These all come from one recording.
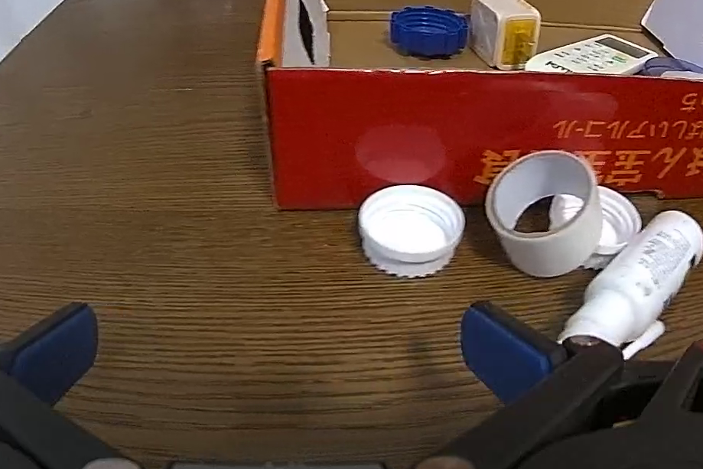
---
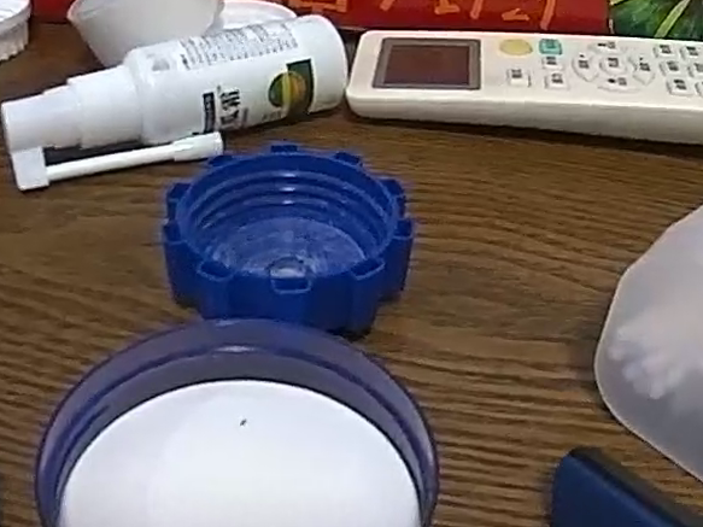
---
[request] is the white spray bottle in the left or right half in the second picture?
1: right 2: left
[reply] 2: left
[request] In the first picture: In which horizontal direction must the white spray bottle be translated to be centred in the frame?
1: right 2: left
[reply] 2: left
